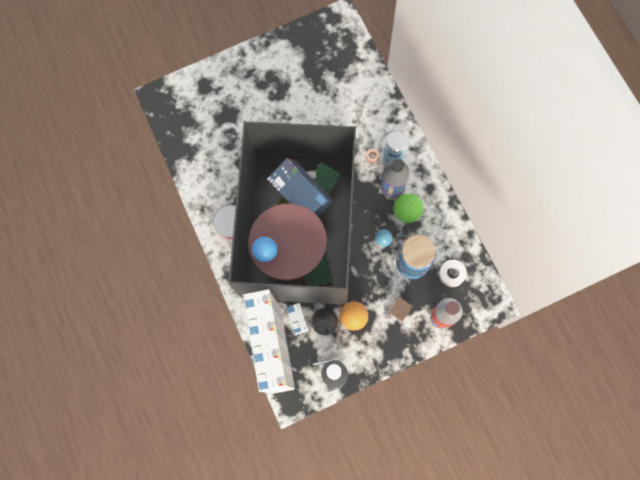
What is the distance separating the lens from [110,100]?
2819 millimetres

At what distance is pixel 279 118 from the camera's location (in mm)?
1797

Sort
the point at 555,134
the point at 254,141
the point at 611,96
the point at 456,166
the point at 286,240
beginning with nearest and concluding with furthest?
the point at 611,96, the point at 555,134, the point at 286,240, the point at 254,141, the point at 456,166

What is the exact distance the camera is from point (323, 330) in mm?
1605

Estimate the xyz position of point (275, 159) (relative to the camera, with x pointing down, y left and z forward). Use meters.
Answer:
(-0.210, 0.116, 1.767)

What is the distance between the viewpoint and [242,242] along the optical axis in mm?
1612

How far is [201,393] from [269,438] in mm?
303

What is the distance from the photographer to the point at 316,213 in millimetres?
1593

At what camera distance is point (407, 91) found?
2.335 metres

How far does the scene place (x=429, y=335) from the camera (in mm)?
1651

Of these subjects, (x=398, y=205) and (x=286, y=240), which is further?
(x=398, y=205)

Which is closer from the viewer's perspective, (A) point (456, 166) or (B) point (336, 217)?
(B) point (336, 217)

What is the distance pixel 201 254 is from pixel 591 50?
5.848 feet

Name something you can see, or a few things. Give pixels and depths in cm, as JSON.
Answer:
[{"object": "ball", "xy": [264, 249], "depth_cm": 150.3}]

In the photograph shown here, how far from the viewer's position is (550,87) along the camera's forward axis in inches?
54.47

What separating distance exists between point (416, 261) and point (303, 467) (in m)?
1.221

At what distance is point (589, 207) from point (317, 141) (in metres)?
0.637

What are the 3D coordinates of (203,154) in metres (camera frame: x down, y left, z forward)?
(-0.225, 0.306, 1.779)
